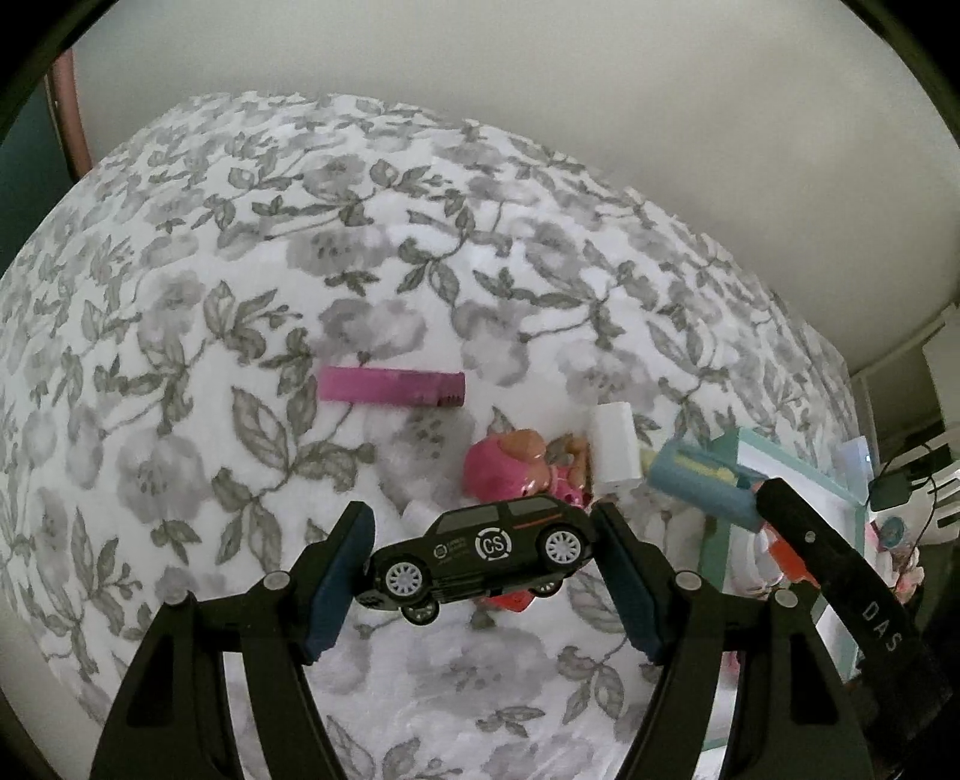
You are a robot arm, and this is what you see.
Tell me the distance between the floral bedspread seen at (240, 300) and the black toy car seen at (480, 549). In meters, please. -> ~0.220 metres
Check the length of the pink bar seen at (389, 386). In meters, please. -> ~0.081 metres
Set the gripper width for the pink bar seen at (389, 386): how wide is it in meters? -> ~0.020 metres
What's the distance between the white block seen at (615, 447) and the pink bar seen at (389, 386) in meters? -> ~0.123 metres
